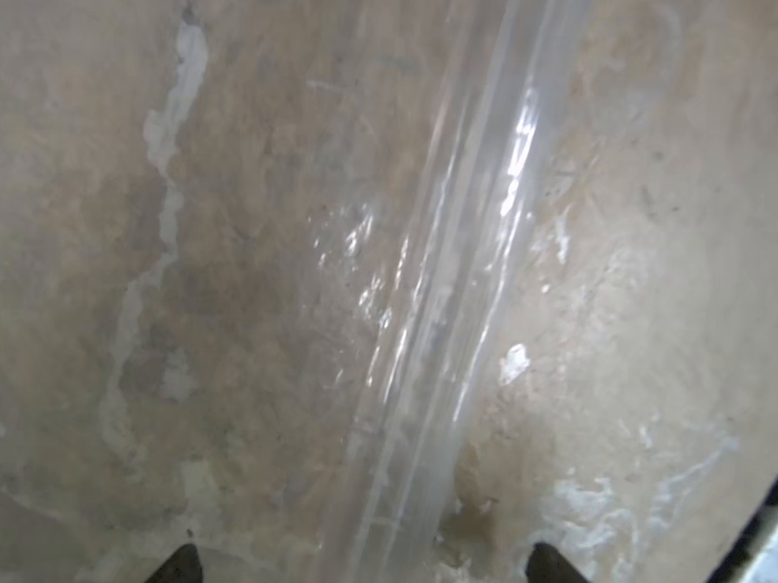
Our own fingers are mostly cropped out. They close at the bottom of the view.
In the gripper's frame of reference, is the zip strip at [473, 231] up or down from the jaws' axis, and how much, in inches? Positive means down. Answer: -2.5
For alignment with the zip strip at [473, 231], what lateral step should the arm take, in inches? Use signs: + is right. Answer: 1.1
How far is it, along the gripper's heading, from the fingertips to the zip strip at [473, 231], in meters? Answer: 0.046
